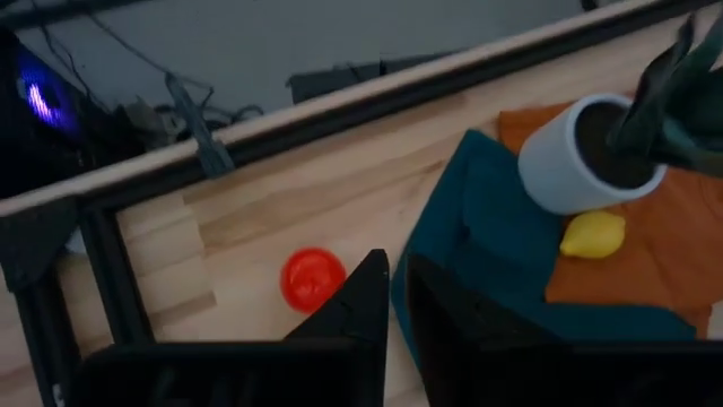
Would shoving the teal cloth at column 486, row 233 rightward bring it closer to the middle of the picture?
Answer: No.
If only the left half of the picture were blacked out, would the teal cloth at column 486, row 233 be mostly blacked out too?
Answer: No.
Does the white pot at column 563, row 185 come after or before the image centre in a right-to-left scan?
Answer: Before.
